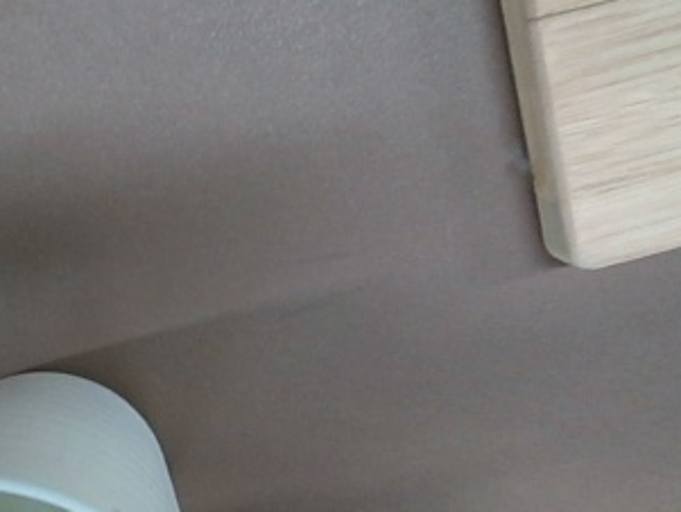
[request] In this picture, how far from the camera is pixel (12, 227)? Give it in centimetres. Number only.
[reply] 18.9
[request] From where this photo was taken, how far away is pixel (329, 254)? Give it in centimetres. Number only.
[reply] 20.4
[request] So how far away from us is pixel (593, 3) in this picture? Give it in centimetres. Number only.
[reply] 18.9
[request] What's the range from the camera to pixel (496, 28)? Give it in centimetres. Number only.
[reply] 20.2
[request] Depth reading at pixel (541, 96)? Give it in centimetres. Number only.
[reply] 19.3
[request] Please tell me whether pixel (41, 463) or pixel (28, 336) is farther from the camera.
[reply] pixel (28, 336)
